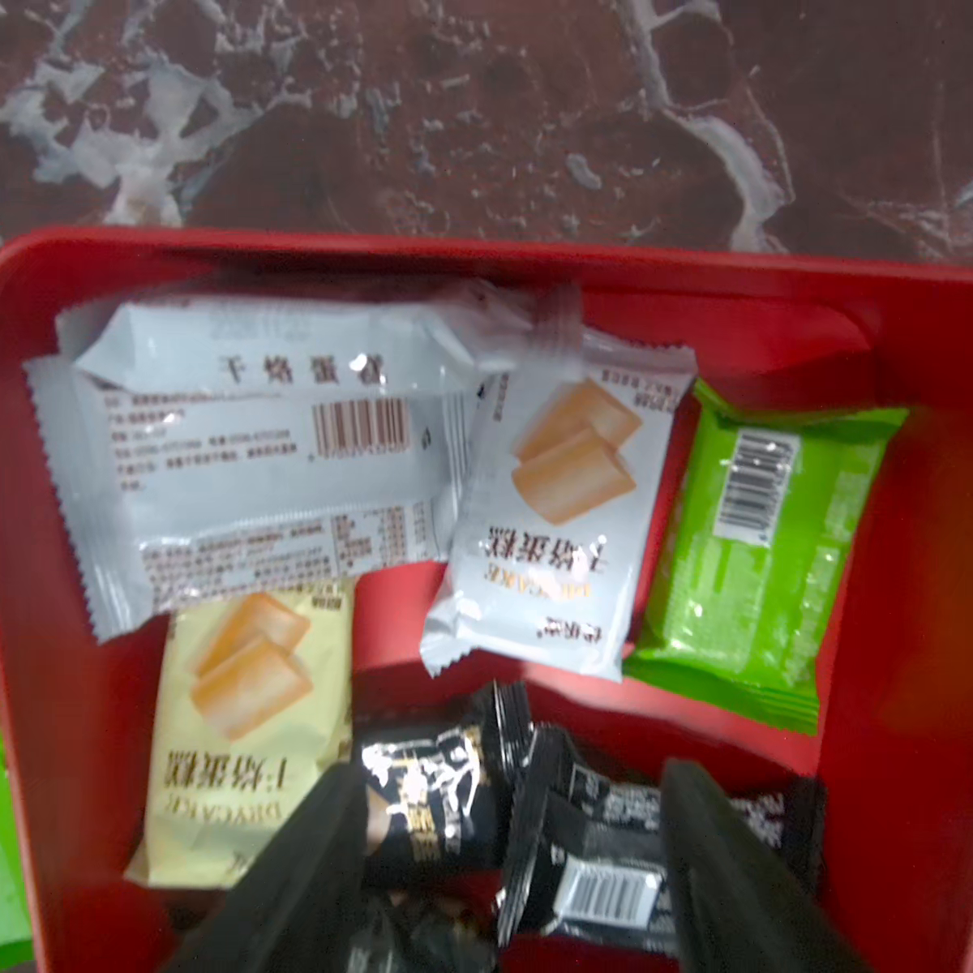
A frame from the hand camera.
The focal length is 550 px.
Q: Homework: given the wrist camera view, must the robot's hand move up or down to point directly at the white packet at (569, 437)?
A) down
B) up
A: B
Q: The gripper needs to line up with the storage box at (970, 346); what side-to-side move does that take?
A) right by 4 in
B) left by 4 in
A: A
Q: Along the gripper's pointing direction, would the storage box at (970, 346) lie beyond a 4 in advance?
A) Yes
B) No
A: B
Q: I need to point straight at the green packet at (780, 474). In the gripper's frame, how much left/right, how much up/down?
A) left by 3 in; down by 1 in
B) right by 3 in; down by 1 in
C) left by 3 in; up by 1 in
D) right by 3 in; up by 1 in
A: D
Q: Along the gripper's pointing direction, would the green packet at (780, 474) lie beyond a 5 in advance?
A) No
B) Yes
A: A
